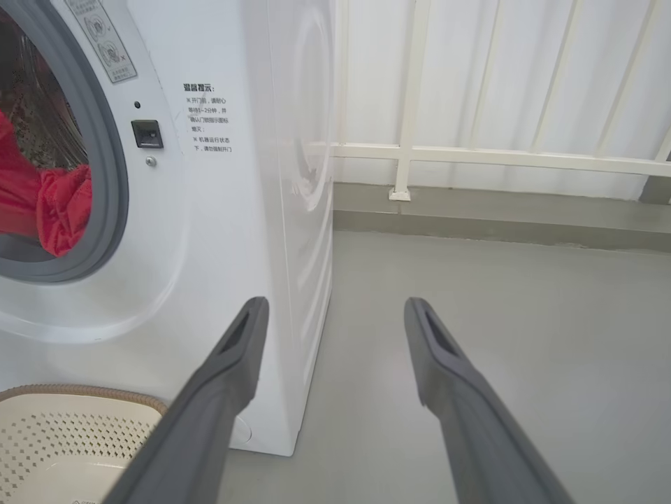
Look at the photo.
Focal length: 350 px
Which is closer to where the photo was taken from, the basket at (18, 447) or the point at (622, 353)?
basket at (18, 447)
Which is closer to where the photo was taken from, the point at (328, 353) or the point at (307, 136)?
point at (307, 136)
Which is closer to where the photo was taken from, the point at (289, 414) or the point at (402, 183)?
point at (289, 414)
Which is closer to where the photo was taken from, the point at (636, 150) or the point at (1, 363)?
point at (1, 363)
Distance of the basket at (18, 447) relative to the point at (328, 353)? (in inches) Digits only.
18.4
